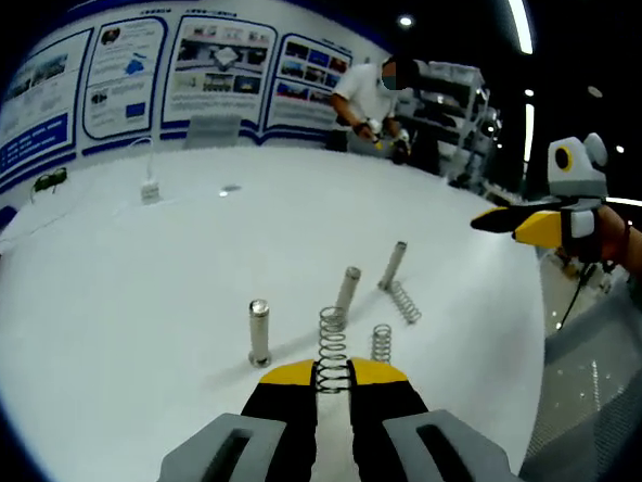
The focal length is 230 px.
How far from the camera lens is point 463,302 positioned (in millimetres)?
252

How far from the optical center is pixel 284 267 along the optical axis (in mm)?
254

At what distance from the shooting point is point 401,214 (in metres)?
0.505

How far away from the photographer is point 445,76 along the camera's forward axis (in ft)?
5.625

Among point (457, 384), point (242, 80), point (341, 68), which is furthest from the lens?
point (341, 68)

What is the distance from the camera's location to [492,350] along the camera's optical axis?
0.182 m

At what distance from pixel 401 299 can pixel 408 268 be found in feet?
0.268

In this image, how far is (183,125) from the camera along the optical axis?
156.3cm

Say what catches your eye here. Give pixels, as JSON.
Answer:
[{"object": "spring", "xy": [332, 335]}]

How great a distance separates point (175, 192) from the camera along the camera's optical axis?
388 mm

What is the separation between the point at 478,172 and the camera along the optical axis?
3007 mm

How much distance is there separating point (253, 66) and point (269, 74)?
19.3 centimetres

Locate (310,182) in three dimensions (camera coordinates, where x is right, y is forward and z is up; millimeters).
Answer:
(-26, 573, 148)

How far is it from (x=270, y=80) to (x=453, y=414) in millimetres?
2490

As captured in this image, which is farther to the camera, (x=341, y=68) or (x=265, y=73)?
(x=341, y=68)

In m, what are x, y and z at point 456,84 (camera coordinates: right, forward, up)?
(1.372, 1.656, 1.646)

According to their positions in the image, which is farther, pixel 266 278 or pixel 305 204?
pixel 305 204

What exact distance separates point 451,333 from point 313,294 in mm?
154
